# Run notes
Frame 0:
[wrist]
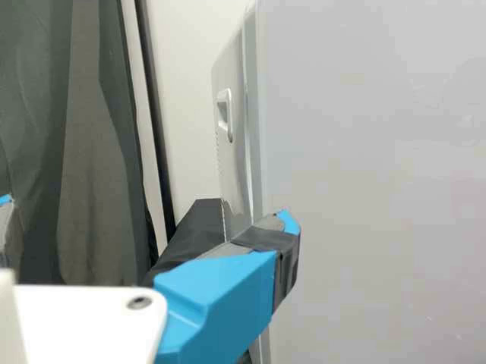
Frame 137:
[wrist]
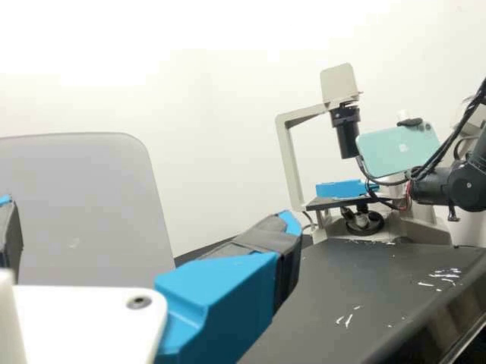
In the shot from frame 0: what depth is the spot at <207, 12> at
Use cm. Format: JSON {"result_cm": 107.9}
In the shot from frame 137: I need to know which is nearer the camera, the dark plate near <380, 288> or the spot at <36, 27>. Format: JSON {"result": "dark plate near <380, 288>"}
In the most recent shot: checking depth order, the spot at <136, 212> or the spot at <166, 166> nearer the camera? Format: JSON {"result": "spot at <136, 212>"}
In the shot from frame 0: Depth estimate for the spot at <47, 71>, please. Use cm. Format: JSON {"result_cm": 88.7}
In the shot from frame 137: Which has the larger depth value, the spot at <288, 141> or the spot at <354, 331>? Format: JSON {"result": "spot at <288, 141>"}
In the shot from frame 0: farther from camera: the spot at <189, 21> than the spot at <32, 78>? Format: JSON {"result": true}
